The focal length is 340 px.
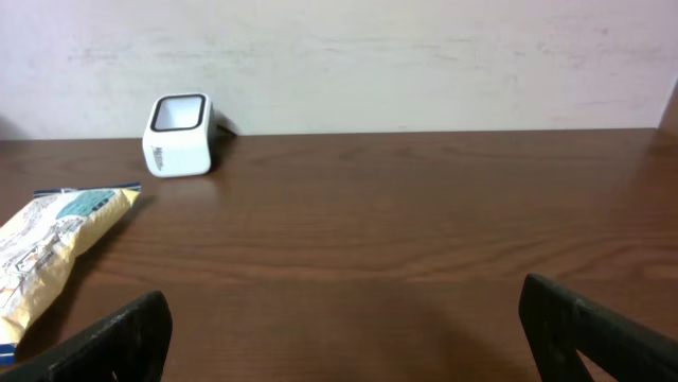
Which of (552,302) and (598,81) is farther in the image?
(598,81)

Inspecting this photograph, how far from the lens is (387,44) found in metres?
0.538

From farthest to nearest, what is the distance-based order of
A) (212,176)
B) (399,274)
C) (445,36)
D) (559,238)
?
(445,36), (212,176), (559,238), (399,274)

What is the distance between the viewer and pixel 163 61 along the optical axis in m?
0.554

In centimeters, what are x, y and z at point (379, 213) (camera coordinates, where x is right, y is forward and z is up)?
(5.2, 40.5, -2.8)

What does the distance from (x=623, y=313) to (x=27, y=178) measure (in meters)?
0.734

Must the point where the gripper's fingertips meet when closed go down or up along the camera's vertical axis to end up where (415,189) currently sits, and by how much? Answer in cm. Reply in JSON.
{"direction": "up", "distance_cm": 3.5}

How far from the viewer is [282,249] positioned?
35.6cm

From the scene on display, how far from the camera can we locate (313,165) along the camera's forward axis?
20.21 inches

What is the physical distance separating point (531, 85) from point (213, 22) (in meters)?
0.522

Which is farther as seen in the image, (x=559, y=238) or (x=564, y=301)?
(x=559, y=238)

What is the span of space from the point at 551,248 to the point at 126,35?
0.653 m

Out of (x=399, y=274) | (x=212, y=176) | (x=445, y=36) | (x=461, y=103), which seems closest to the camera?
(x=399, y=274)

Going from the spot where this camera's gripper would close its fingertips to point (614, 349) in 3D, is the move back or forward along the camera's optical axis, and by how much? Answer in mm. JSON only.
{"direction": "back", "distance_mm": 34}

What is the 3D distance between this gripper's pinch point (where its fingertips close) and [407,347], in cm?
19.2

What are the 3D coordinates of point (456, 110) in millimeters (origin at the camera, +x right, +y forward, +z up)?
(208, 593, 136)

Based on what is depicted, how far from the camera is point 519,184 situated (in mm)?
454

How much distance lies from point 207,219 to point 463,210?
302 mm

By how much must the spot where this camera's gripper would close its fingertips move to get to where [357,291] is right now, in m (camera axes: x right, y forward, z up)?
(0.020, 0.212, -0.056)

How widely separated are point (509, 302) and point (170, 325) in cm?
28.3

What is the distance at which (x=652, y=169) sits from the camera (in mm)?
479

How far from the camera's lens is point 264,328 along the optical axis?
27.6 centimetres

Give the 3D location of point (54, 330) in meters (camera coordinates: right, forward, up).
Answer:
(-0.231, 0.280, -0.116)

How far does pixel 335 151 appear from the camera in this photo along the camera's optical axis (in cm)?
55.5

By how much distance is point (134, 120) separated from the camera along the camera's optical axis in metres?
0.609

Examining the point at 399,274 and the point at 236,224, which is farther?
the point at 236,224

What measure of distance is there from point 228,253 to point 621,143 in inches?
24.50
